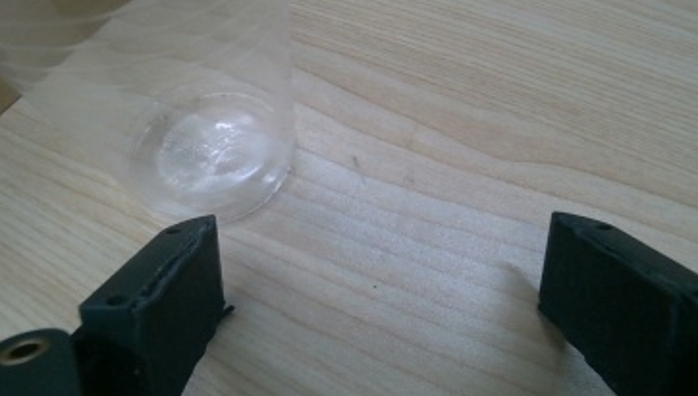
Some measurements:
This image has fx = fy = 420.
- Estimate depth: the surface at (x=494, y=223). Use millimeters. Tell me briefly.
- Depth: 113 millimeters.
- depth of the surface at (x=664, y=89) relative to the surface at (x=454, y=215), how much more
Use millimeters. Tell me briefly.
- The gap is 24 millimeters.
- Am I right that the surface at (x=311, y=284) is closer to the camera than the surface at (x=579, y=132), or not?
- yes
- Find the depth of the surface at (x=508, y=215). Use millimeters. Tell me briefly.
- Approximately 114 millimeters.
